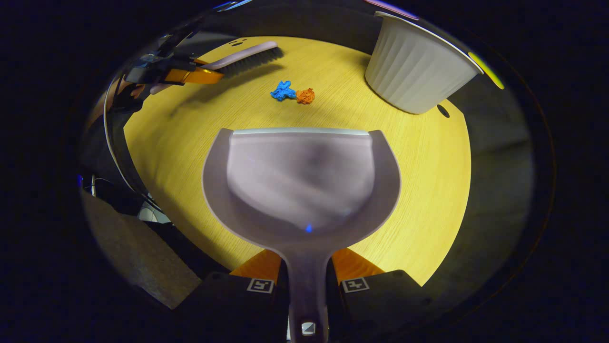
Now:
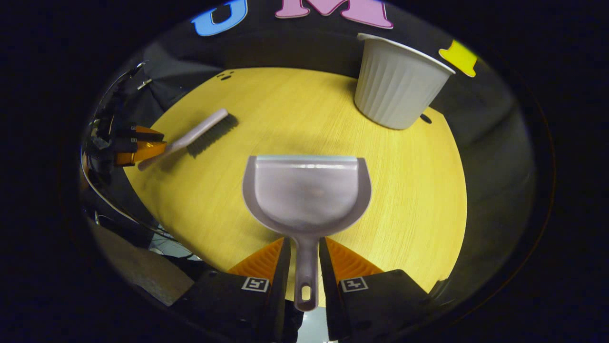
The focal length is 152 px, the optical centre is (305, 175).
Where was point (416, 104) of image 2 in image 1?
[433, 90]
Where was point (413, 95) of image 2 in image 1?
[431, 80]
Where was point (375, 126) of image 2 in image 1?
[383, 103]
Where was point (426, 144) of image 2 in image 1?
[435, 134]
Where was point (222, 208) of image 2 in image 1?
hidden
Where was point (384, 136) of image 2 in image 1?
[388, 116]
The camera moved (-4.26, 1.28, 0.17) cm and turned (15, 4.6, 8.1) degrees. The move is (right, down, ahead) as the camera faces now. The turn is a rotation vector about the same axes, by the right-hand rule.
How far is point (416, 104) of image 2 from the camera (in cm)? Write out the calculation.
Match in image 1: (433, 90)
Lens distortion: too large to triangulate
Estimated depth ≈ 22.0 cm
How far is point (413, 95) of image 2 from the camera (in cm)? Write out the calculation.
Match in image 1: (431, 80)
Lens distortion: too large to triangulate
Estimated depth ≈ 20.2 cm
